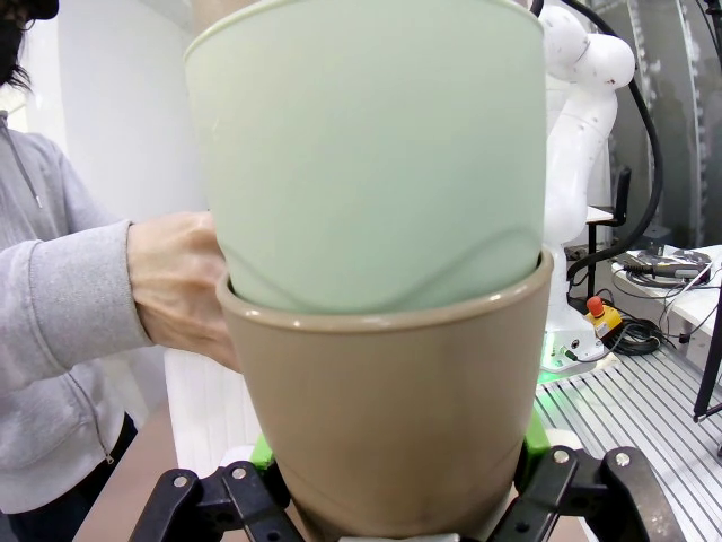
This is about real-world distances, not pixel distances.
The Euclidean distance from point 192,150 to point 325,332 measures 137.4 in.
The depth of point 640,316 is 35.4 in.
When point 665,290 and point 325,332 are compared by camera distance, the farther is point 665,290.
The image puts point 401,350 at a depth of 2.7 in.
